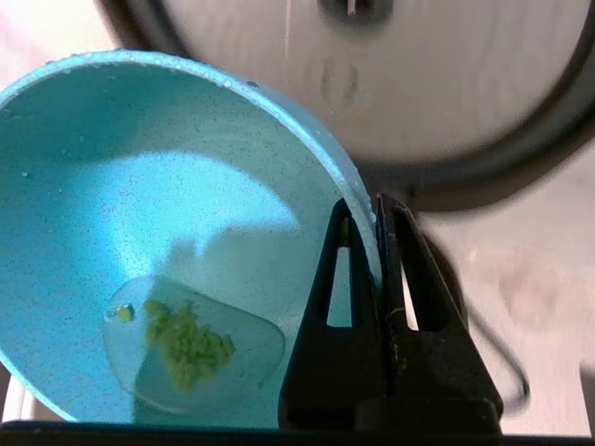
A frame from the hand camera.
depth to the point at [92, 254] (inches)	6.4
the point at [553, 383] observed depth (inches)	15.3
the point at [574, 401] camera range (inches)	15.0
est. distance the point at [553, 383] to the point at [92, 254] (inches)	17.3
the point at [272, 298] distance from lens (inches)	6.5
